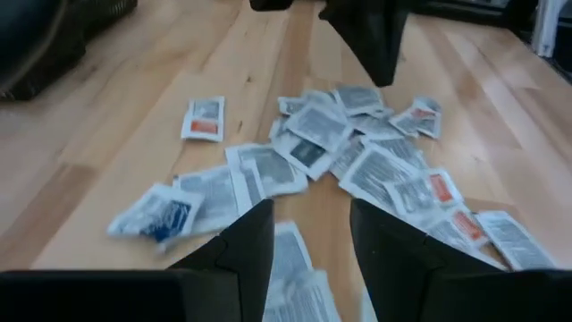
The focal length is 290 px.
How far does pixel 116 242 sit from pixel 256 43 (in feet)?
0.953

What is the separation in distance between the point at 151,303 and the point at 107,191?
185mm

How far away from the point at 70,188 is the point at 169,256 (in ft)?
0.286

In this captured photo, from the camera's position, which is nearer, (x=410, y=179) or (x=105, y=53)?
(x=410, y=179)

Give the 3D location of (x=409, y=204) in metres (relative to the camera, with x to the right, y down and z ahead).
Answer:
(0.086, 0.029, 0.205)

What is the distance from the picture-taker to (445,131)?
281 mm

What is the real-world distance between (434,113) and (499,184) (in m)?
0.091

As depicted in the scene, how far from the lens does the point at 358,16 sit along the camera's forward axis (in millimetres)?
220

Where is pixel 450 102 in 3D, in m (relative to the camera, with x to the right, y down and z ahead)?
(0.183, -0.068, 0.322)

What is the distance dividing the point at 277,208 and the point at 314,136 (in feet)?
0.261

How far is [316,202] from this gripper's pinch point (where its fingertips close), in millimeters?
95

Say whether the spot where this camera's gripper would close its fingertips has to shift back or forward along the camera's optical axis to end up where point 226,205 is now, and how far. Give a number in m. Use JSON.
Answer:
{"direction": "forward", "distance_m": 0.080}

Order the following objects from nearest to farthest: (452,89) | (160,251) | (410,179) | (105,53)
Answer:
(160,251) < (410,179) < (105,53) < (452,89)

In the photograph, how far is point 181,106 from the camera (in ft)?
0.859

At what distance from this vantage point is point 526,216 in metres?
0.216

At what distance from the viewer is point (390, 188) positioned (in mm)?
211

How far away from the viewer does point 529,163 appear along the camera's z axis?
26.2 centimetres

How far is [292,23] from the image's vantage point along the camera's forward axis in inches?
16.96

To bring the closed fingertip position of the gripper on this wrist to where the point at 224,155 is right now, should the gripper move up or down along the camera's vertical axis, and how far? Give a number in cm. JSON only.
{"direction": "up", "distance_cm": 2.6}

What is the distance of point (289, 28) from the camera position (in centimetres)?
41.6

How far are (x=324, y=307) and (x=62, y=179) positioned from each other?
0.617 ft

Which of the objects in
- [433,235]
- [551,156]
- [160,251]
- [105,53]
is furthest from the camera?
[105,53]

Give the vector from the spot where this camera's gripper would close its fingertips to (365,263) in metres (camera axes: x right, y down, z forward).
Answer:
(0.014, 0.012, -0.019)

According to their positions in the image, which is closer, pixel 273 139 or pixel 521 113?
pixel 273 139

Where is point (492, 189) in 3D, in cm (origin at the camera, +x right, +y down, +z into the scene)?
(16.7, 2.1, 23.3)

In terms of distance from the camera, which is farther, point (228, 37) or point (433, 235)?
point (228, 37)

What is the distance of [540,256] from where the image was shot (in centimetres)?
18.7
